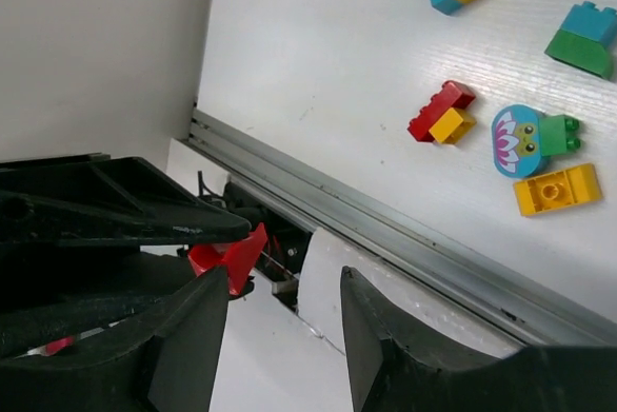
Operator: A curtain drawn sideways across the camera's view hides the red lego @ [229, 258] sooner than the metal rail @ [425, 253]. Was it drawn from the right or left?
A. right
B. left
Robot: B
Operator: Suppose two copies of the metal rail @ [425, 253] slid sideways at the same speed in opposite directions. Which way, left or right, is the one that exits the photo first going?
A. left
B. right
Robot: B
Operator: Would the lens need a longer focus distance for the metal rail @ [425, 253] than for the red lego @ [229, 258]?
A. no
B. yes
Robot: B
